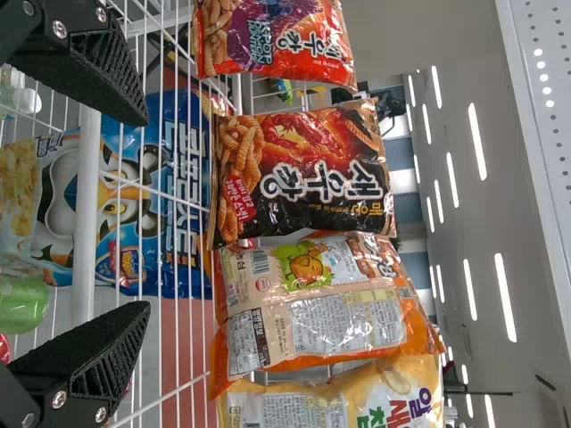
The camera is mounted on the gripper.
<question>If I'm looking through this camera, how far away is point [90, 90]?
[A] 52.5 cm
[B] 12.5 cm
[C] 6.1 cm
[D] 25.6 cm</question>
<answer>B</answer>
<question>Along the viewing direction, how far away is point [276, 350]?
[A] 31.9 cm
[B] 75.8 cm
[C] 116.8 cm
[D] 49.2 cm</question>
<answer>A</answer>
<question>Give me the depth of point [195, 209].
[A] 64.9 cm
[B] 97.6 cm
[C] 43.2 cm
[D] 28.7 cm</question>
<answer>C</answer>
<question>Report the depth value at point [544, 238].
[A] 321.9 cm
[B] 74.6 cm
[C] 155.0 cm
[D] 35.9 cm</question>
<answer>D</answer>
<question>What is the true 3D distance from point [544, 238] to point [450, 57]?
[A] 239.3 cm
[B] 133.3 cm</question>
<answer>A</answer>
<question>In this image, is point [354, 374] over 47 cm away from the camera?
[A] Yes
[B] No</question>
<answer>B</answer>
